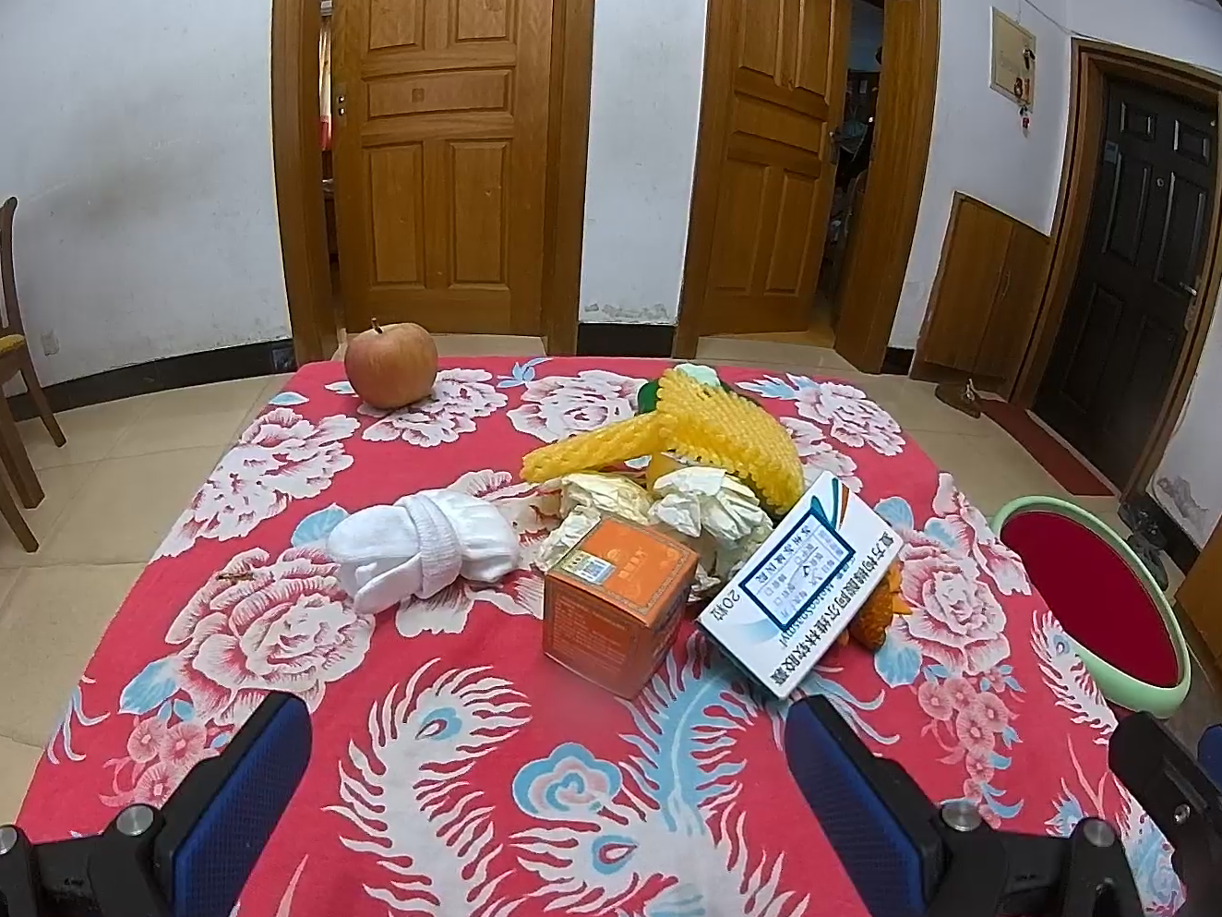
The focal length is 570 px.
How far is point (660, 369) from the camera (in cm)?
48.4
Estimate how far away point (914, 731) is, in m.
0.20
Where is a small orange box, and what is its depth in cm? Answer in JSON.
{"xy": [619, 603], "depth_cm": 19.6}
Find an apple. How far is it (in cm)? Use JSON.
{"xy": [391, 365], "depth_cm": 38.0}
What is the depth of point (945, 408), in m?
1.89
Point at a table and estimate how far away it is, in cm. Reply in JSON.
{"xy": [467, 894], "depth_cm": 15.6}
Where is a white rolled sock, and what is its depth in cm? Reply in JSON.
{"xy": [425, 548], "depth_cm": 24.3}
